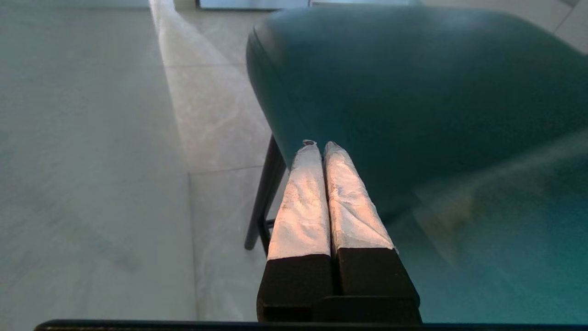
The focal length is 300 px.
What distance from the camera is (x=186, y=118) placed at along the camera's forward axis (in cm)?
112.3

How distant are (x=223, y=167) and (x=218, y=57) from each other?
2.290ft

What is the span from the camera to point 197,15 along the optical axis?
1671 mm

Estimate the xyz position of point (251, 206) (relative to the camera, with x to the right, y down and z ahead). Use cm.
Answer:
(-13.7, 11.3, 91.8)

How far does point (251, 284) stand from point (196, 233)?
0.214 m

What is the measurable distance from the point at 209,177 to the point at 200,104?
379mm

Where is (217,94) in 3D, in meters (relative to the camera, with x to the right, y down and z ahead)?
(-0.334, -0.315, 1.248)

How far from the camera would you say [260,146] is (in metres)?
1.088

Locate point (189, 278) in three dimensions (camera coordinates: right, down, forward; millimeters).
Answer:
(-246, 250, 681)

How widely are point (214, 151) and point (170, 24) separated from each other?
0.964m

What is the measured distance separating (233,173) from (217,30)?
0.996 m

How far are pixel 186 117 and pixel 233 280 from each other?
2.160 feet

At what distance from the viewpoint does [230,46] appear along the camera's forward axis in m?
1.516

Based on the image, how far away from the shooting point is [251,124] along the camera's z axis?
1.162 metres

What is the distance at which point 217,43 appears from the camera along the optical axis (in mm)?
1515

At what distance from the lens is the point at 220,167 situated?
0.996 meters

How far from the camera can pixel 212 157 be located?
3.339 ft

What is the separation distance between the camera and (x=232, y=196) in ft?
3.052
